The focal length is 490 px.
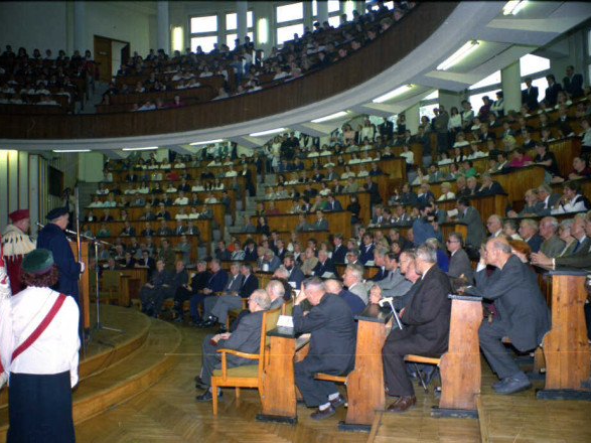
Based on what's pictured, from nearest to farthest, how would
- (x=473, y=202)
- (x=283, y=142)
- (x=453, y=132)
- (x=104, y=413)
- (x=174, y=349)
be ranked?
(x=104, y=413)
(x=174, y=349)
(x=473, y=202)
(x=453, y=132)
(x=283, y=142)

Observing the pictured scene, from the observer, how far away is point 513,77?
469 inches

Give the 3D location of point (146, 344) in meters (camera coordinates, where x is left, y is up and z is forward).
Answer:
(1.80, -1.49, 5.92)

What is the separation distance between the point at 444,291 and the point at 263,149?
1284 cm

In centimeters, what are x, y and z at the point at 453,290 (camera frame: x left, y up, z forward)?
(-124, -54, 386)

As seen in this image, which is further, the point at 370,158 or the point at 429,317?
the point at 370,158

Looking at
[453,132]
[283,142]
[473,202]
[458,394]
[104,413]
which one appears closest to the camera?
[458,394]

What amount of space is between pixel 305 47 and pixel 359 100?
4.42 metres

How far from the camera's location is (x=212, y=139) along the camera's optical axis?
12.9 meters

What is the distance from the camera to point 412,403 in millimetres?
3663

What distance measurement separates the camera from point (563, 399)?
3439 mm

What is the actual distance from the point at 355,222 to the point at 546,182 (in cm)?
361

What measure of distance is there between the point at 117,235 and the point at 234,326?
838 centimetres

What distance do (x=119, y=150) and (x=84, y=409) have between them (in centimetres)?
1119

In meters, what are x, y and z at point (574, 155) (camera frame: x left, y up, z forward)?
(-4.11, 0.97, 7.27)

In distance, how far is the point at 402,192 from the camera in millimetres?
9601

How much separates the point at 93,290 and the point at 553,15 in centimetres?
925

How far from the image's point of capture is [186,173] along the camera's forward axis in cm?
1412

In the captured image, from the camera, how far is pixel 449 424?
333 centimetres

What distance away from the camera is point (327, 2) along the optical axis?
1902 centimetres

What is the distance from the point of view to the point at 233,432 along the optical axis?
3.70 m

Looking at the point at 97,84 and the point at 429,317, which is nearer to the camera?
the point at 429,317

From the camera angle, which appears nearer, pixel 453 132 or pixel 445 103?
pixel 453 132
